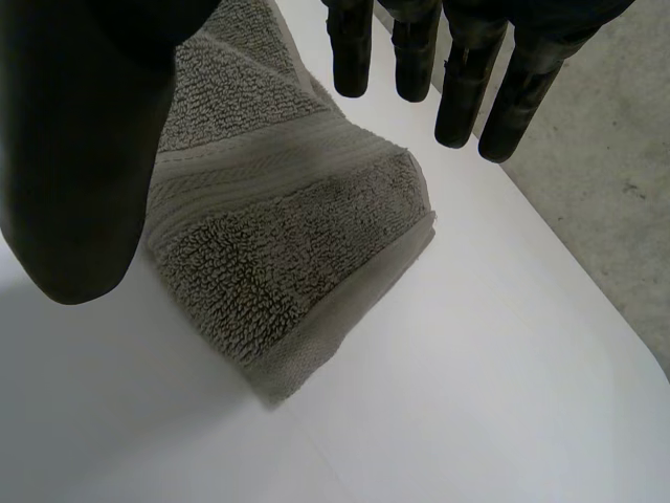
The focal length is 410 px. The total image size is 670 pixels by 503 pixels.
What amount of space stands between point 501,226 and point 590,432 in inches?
8.41

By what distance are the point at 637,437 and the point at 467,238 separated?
0.775 feet

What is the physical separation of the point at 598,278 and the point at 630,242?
0.208 ft

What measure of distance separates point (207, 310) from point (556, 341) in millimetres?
328

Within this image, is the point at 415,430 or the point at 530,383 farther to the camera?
the point at 530,383

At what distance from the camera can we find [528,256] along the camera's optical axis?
1.460 ft

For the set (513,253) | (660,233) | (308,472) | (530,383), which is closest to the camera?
(308,472)

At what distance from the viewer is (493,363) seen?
0.271 meters

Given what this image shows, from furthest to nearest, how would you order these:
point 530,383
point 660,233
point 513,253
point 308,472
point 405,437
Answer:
point 660,233 > point 513,253 > point 530,383 > point 405,437 > point 308,472

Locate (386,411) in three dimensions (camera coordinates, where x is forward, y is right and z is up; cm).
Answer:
(19.0, 2.6, -7.5)

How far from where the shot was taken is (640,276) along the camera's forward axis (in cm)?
54.9

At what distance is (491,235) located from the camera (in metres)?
0.410

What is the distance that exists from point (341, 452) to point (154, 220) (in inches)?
4.55

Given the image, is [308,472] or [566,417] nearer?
[308,472]

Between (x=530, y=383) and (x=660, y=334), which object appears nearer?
(x=530, y=383)

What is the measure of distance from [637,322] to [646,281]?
0.201 feet

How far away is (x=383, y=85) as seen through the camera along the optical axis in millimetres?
470

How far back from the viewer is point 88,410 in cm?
12.0

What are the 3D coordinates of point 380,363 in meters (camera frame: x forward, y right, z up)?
(0.204, 0.024, -0.057)

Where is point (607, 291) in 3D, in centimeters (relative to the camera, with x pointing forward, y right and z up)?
(57.4, 38.8, -6.1)

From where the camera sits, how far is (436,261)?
0.982 feet

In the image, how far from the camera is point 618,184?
531 millimetres

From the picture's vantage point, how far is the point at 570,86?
52.8 cm
